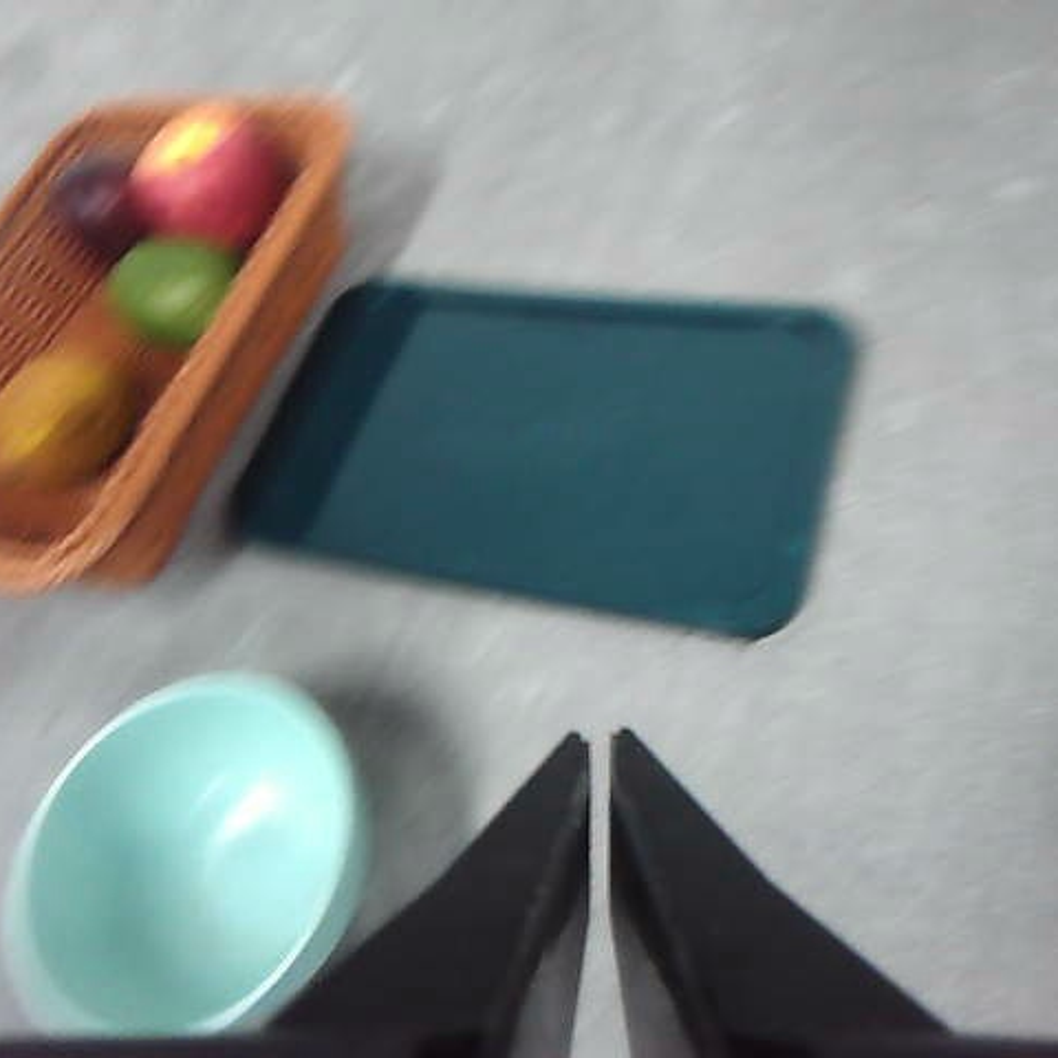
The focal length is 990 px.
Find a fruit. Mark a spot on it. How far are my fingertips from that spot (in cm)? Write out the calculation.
Where the fingertips would meet: at (602, 764), depth: about 12.3 cm
Fruit: at (168, 285), depth: about 47.4 cm
Ahead = object depth - fingertip depth = 47.4 - 12.3 = 35.1 cm
Right of the fingertips: about -20.3 cm
Down from the fingertips: about -14.4 cm
Total distance = sqrt(ahead^2 + right^2 + down^2) = sqrt(35.1^2 + (-20.3)^2 + (-14.4)^2) = 43.0 cm
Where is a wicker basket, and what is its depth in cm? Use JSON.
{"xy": [20, 292], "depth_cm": 54.7}
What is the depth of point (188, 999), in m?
0.333
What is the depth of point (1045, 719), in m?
0.335
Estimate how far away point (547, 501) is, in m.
0.425
